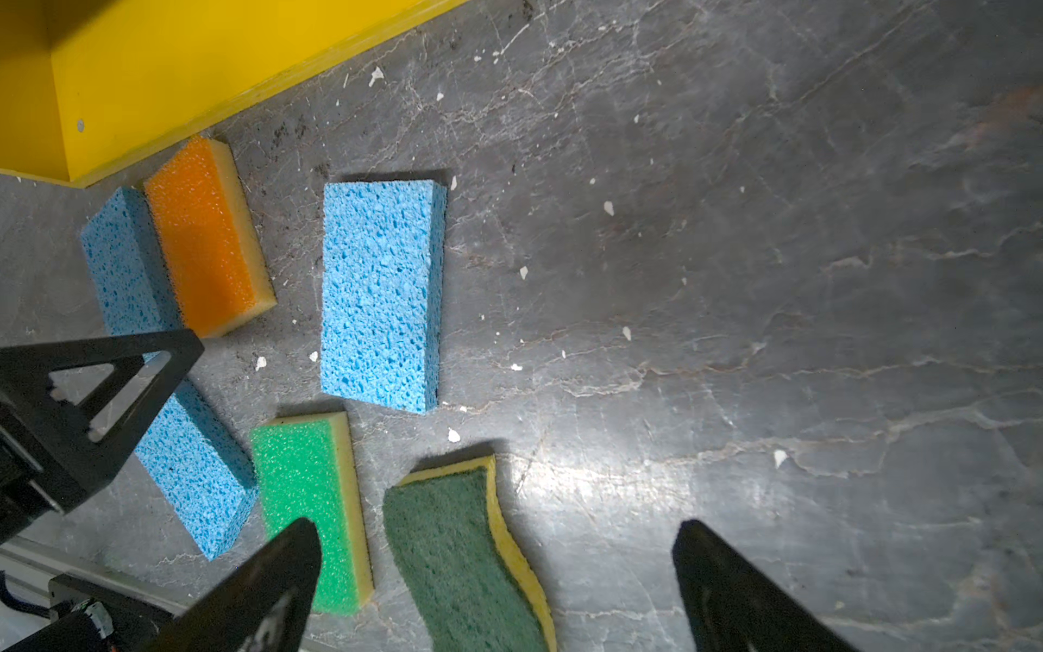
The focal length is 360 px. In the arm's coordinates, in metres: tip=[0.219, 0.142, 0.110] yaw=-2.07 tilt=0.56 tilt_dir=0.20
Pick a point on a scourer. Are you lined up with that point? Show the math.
Scourer: pixel (385, 220)
Going straight down, the gripper lands at: (567, 420)
Gap right in the image ≈ -0.099 m
Gap up in the image ≈ 0.100 m
Image right, in the arm's axes = (cos(yaw), sin(yaw)) = (cos(-2.07), sin(-2.07)) = (-0.479, -0.878)
Image up, in the arm's axes = (-sin(yaw), cos(yaw)) = (0.878, -0.479)
Move = gap right × image right + gap up × image up = -0.099 × (-0.479, -0.878) + 0.100 × (0.878, -0.479) = (0.135, 0.039) m
New position = tip + move = (0.219, 0.142) + (0.135, 0.039) = (0.354, 0.181) m
Distance to move = √(0.135² + 0.039²) = 0.141 m
Lined up (within 0.02 m)? 0.141 ≥ 0.02, so no
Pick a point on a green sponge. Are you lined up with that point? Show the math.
Green sponge: pixel (302, 446)
Going straight down, the gripper lands at: (567, 420)
Gap right in the image ≈ -0.163 m
Gap up in the image ≈ -0.027 m
Image right, in the arm's axes = (cos(yaw), sin(yaw)) = (cos(-2.07), sin(-2.07)) = (-0.479, -0.878)
Image up, in the arm's axes = (-sin(yaw), cos(yaw)) = (0.878, -0.479)
Move = gap right × image right + gap up × image up = -0.163 × (-0.479, -0.878) + (-0.027) × (0.878, -0.479) = (0.054, 0.156) m
New position = tip + move = (0.219, 0.142) + (0.054, 0.156) = (0.273, 0.298) m
Distance to move = √(0.054² + 0.156²) = 0.165 m
Lined up (within 0.02 m)? 0.165 ≥ 0.02, so no
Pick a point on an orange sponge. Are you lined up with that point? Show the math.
Orange sponge: pixel (204, 227)
Going straight down, the gripper lands at: (567, 420)
Gap right in the image ≈ -0.244 m
Gap up in the image ≈ 0.106 m
Image right, in the arm's axes = (cos(yaw), sin(yaw)) = (cos(-2.07), sin(-2.07)) = (-0.479, -0.878)
Image up, in the arm's axes = (-sin(yaw), cos(yaw)) = (0.878, -0.479)
Move = gap right × image right + gap up × image up = -0.244 × (-0.479, -0.878) + 0.106 × (0.878, -0.479) = (0.210, 0.163) m
New position = tip + move = (0.219, 0.142) + (0.210, 0.163) = (0.429, 0.305) m
Distance to move = √(0.210² + 0.163²) = 0.266 m
Lined up (within 0.02 m)? 0.266 ≥ 0.02, so no
